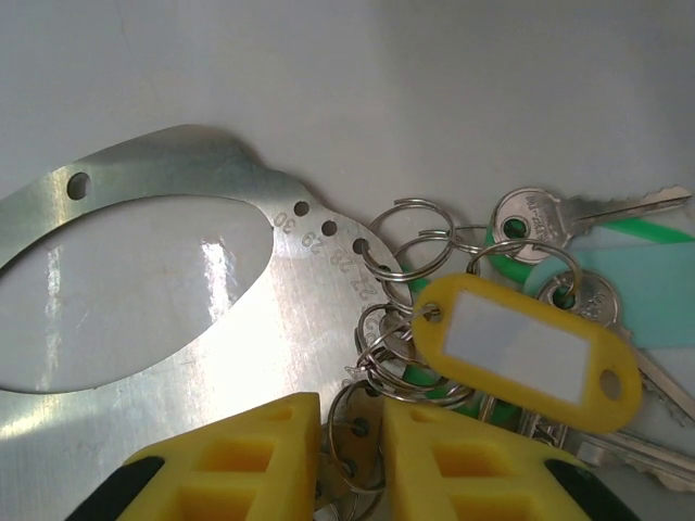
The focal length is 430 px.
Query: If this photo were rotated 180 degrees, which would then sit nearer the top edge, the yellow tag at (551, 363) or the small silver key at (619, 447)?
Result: The small silver key
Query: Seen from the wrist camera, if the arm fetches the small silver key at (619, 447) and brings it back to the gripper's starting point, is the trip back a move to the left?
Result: Yes
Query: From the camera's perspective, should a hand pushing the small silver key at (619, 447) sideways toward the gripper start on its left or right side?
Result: Right
